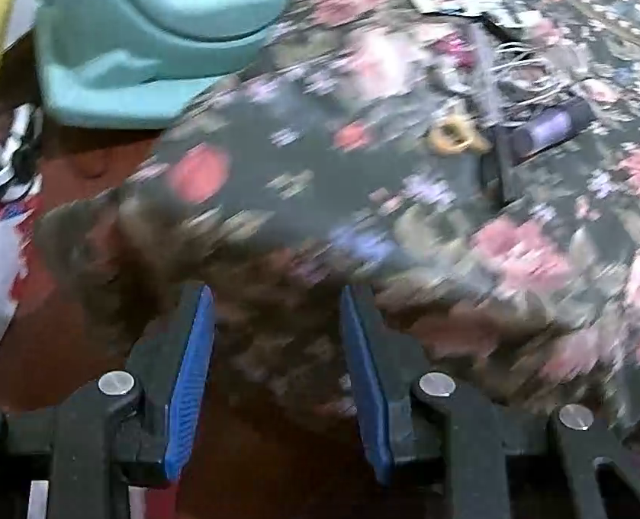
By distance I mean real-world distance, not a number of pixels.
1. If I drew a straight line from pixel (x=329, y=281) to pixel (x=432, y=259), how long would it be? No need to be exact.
Approx. 0.05 m.
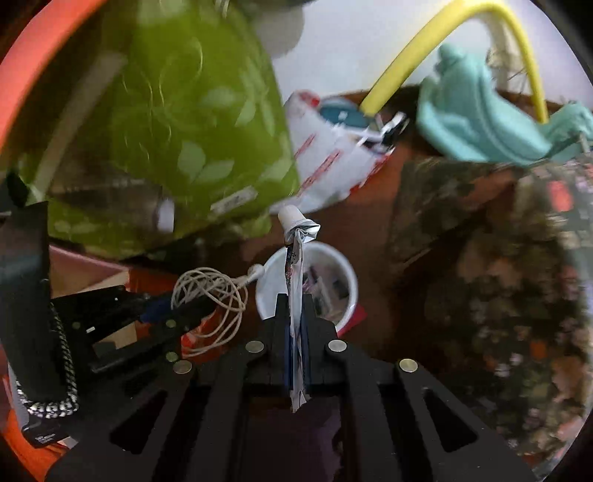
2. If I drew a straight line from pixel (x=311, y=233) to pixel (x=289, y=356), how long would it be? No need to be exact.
Approx. 0.06 m.
